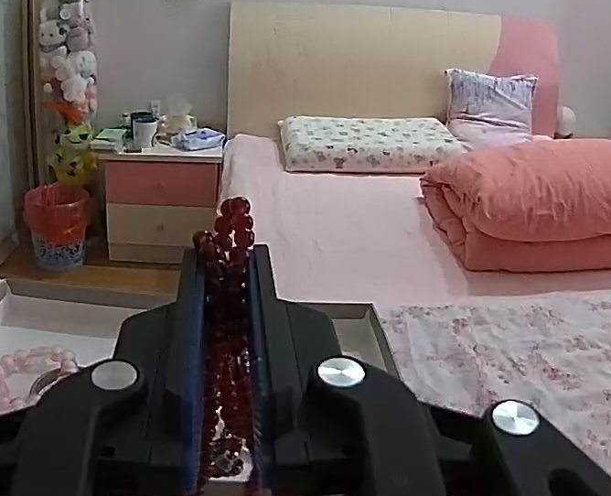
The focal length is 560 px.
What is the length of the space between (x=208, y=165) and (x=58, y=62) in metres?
0.746

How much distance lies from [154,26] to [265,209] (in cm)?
110.8

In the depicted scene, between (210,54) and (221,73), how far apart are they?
9.5cm

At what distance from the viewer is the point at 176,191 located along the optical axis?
211.2cm

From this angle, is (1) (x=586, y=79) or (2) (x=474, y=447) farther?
(1) (x=586, y=79)

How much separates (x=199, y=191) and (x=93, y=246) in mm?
547

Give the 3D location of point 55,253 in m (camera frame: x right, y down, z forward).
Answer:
(-0.958, 0.048, 2.042)

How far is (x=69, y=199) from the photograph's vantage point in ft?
6.944

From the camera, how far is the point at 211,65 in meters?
2.282

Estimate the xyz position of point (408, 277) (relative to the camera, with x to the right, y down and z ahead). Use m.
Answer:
(0.240, 0.074, 1.307)

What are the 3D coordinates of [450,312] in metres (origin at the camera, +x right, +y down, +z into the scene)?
(0.145, 0.068, 0.553)

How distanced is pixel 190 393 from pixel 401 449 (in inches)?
1.26

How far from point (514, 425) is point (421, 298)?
46.18 inches

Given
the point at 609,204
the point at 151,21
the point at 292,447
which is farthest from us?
the point at 151,21

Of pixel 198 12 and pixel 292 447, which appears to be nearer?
pixel 292 447

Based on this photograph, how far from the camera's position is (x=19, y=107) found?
2151 mm

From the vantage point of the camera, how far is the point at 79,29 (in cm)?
198.0

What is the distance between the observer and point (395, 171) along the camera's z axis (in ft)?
6.499

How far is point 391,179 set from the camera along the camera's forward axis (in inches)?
75.70

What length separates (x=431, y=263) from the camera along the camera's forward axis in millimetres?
1378

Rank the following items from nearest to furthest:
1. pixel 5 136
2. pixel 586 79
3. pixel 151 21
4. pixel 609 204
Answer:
pixel 609 204 < pixel 5 136 < pixel 151 21 < pixel 586 79

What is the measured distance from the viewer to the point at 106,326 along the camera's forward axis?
1.544 ft
